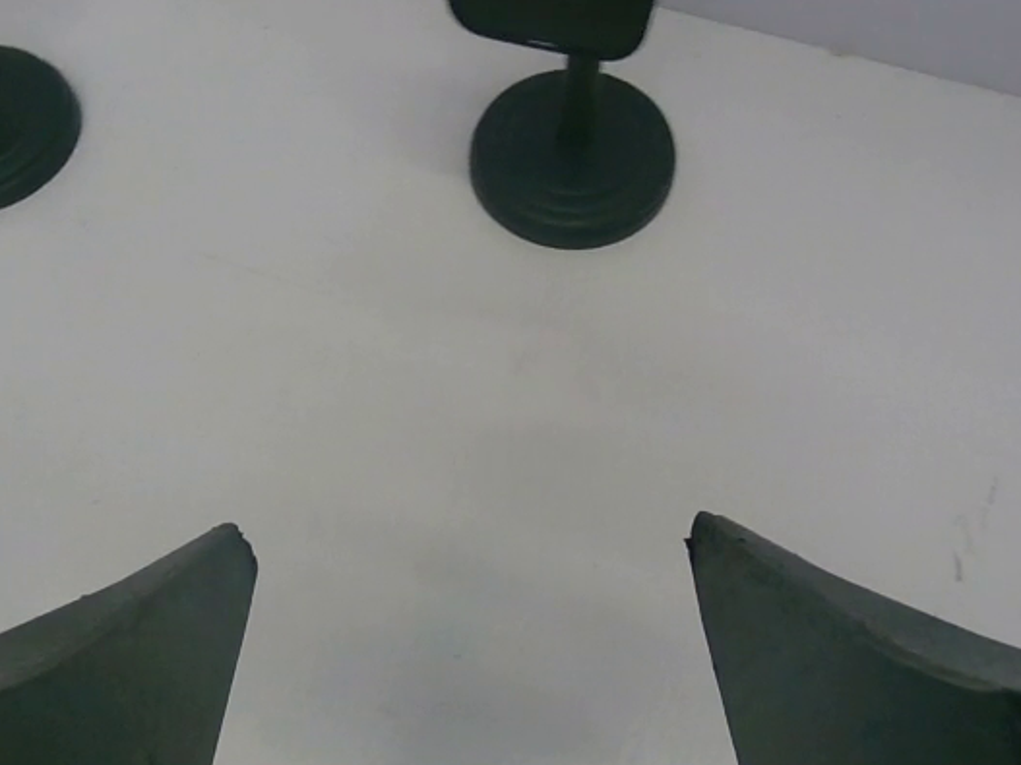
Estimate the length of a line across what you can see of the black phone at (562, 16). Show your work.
Physical size ≈ 7.2 cm
Endpoints: (456, 16), (649, 16)
Size in pixels = 649 - 456 = 193 px
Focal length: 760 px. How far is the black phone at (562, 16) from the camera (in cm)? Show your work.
Distance from the camera = focal length * physical size / size in pixels = 760 * 7.2 / 193 = 28.4 cm
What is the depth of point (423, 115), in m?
0.436
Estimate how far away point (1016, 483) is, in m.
0.352
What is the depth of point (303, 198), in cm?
41.6
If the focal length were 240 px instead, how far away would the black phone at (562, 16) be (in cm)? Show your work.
Distance from the camera = focal length * physical size / size in pixels = 240 * 7.2 / 193 = 9.0 cm
